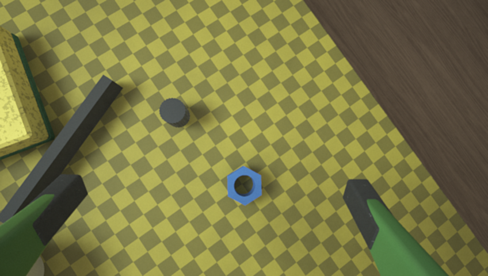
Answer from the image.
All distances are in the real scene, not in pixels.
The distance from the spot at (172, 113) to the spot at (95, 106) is 5.8 cm.
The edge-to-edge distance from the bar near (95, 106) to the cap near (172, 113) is 4.1 cm.
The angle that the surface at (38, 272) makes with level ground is 73°.
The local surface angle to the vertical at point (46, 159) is 90°.
